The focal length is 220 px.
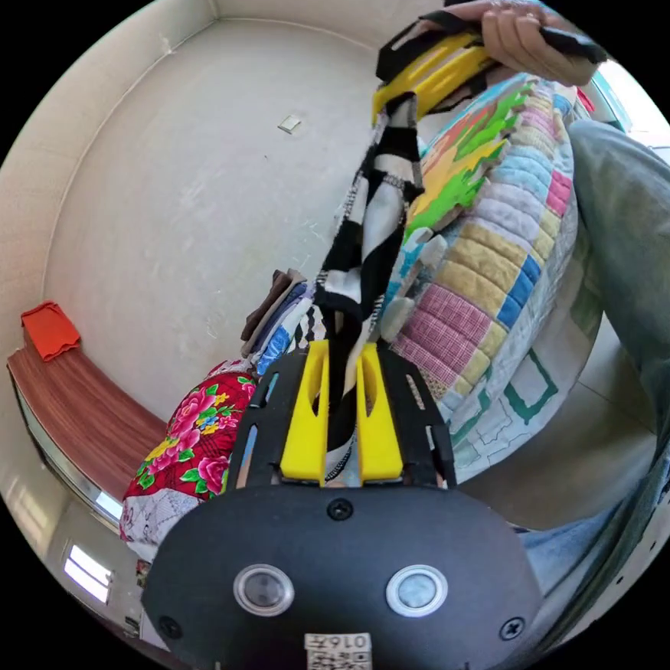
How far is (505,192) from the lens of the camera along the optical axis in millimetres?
176

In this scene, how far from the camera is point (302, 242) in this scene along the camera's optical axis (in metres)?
1.17

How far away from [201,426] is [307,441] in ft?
2.95

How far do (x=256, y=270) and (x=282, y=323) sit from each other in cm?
48.2

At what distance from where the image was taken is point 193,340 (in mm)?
1246

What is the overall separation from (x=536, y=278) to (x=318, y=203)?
1.21 metres

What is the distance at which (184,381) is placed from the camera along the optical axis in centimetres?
131.8

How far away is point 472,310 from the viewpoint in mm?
197

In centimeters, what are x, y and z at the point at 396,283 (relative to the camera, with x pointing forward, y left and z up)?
(24.1, -7.1, 6.0)

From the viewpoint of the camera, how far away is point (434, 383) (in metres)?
0.21

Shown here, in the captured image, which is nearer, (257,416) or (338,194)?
(257,416)

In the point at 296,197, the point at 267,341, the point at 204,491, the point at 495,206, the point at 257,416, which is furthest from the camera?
the point at 296,197

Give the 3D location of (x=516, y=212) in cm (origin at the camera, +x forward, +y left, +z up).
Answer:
(17.2, -21.1, 14.6)

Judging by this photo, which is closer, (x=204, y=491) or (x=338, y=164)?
(x=204, y=491)

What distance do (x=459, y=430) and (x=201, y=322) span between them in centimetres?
142.8

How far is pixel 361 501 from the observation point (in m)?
0.05

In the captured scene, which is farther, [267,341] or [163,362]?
[163,362]

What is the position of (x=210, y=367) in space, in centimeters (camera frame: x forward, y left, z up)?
(131.7, 84.9, -21.3)

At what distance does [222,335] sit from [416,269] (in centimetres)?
132.0

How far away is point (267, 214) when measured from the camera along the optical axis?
109.5cm

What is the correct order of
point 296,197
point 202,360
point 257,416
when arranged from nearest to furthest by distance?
point 257,416, point 296,197, point 202,360

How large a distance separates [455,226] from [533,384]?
315 millimetres

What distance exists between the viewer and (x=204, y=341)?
1.26 metres
